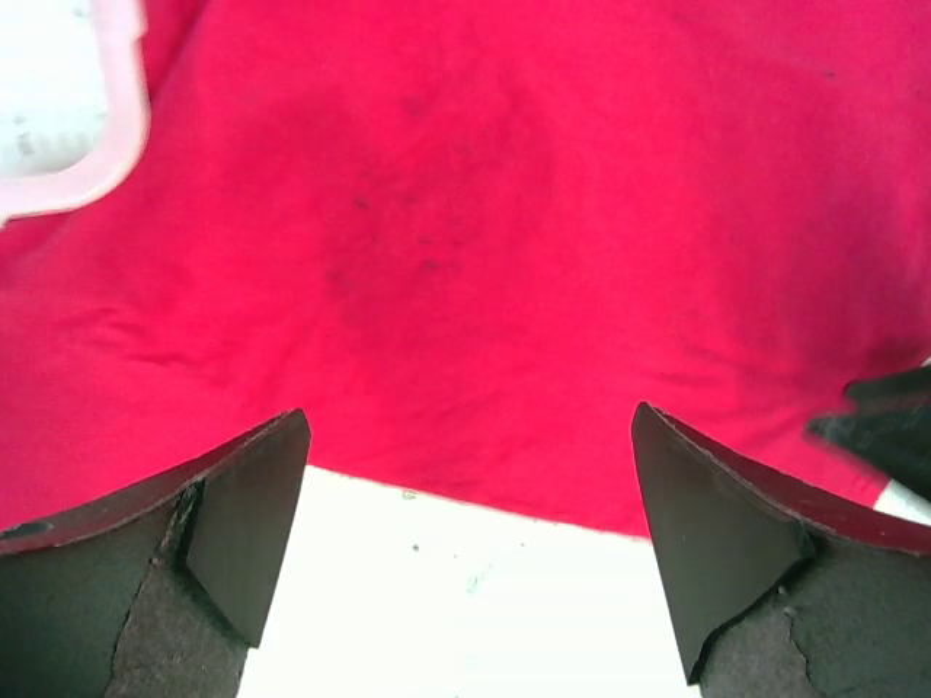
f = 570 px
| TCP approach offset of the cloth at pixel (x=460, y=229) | 8 in. |
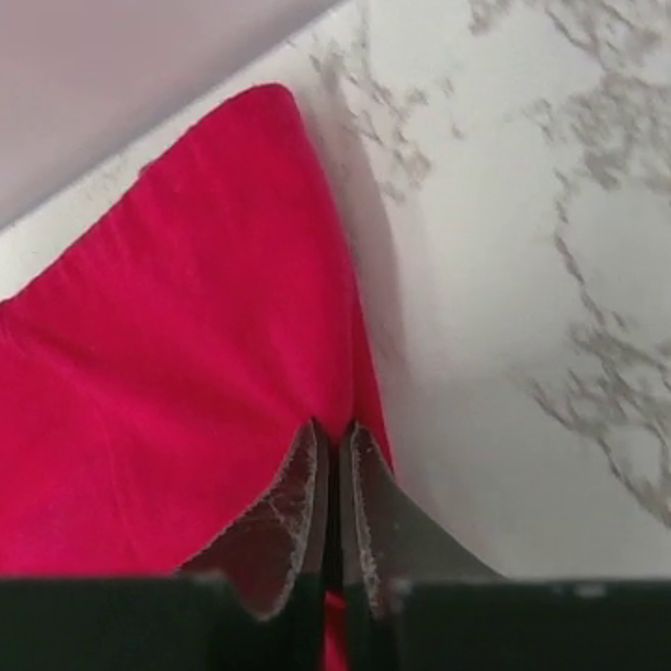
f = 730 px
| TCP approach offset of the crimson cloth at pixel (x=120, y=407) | 1 in. |
